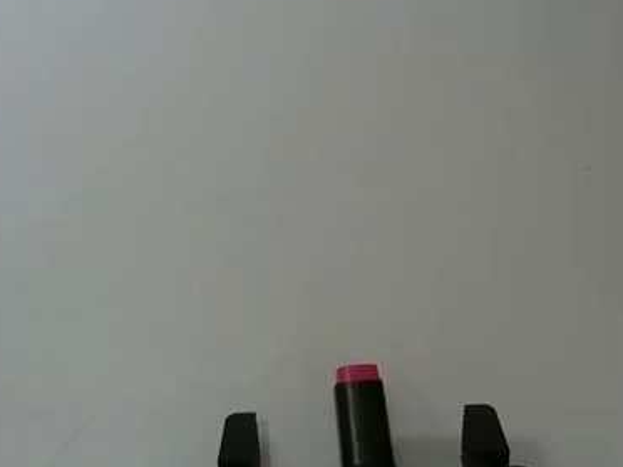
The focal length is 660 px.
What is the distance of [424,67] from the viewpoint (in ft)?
0.869

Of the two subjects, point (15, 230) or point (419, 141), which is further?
point (419, 141)

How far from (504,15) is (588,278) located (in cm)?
12.4

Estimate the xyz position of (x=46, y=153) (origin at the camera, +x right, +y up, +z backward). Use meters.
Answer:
(-0.092, 0.028, -0.234)

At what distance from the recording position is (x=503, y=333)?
0.215 metres

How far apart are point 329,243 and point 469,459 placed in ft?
0.301

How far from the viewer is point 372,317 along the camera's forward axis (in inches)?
8.42

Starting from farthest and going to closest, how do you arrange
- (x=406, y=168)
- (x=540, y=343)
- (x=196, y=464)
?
(x=406, y=168) → (x=540, y=343) → (x=196, y=464)

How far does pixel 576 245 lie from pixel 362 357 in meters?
0.090

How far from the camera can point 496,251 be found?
0.748ft

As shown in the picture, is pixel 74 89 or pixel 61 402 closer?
pixel 61 402

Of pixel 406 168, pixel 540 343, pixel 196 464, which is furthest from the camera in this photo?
pixel 406 168

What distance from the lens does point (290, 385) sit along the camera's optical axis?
0.201m

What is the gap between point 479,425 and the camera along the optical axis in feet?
0.522

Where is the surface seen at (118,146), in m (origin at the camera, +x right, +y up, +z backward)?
(-0.068, 0.031, -0.238)

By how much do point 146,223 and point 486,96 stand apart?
0.140m

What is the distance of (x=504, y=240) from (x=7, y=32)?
0.667 feet

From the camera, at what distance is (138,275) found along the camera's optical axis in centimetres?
21.5

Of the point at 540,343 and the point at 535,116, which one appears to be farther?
the point at 535,116

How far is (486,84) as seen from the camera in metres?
0.263

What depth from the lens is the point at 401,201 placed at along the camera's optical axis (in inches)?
9.24

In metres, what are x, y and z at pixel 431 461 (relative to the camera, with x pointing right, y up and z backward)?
(0.036, -0.068, -0.194)

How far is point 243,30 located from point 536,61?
0.121 m
